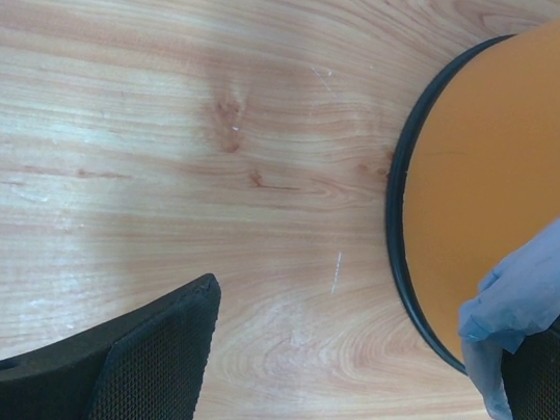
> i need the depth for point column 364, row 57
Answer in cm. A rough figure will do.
~25 centimetres.
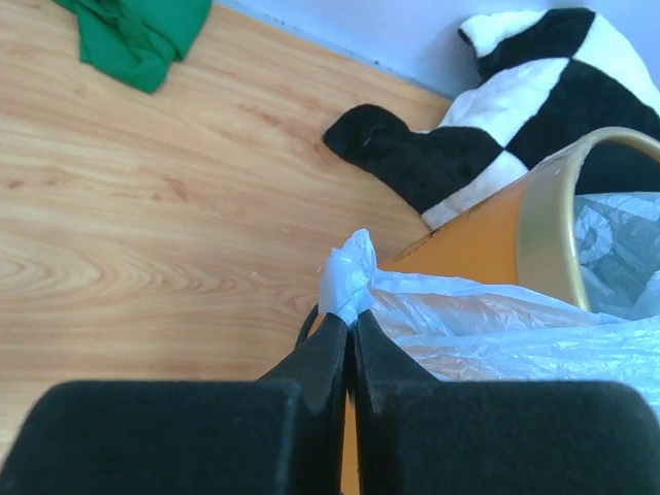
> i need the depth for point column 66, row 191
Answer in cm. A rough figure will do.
~35 centimetres.
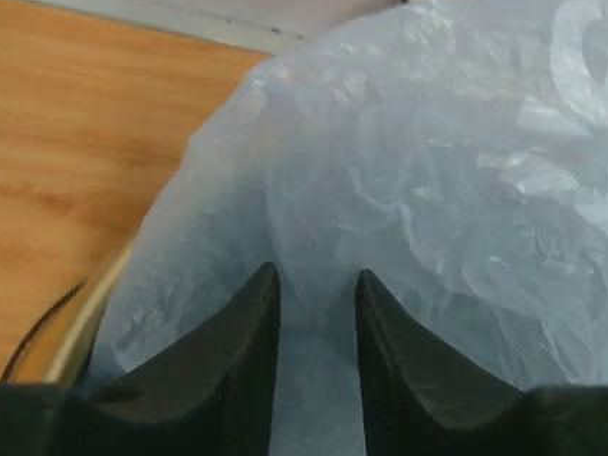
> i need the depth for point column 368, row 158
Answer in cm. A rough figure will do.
~17 centimetres.
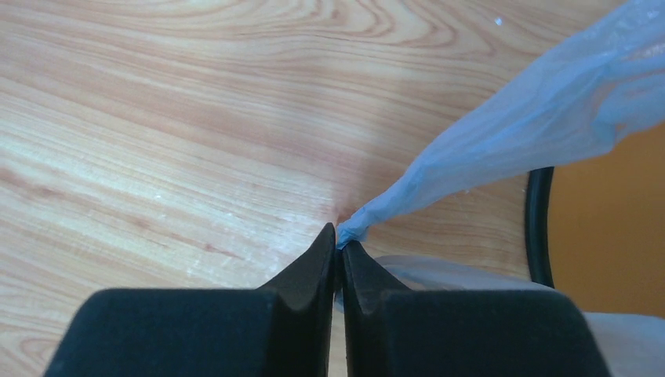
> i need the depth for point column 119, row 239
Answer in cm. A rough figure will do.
~17 centimetres.
